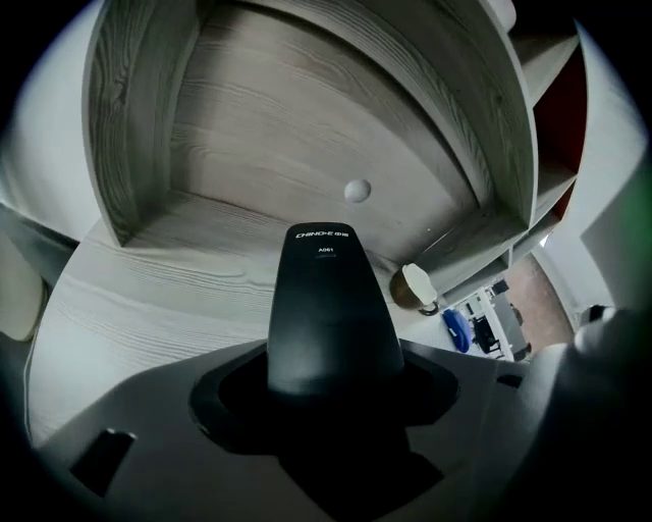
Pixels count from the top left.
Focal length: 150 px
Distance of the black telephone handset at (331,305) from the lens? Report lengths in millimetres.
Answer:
Estimated at 97 millimeters.
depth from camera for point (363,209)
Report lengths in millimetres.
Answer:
Its depth is about 285 millimeters.
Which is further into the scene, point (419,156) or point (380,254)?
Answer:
Point (380,254) is farther.
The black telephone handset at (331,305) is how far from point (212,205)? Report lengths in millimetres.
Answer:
approx 239 millimeters
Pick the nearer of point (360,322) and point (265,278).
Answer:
It looks like point (360,322) is nearer.
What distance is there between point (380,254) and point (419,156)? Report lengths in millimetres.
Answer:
They're about 255 millimeters apart.
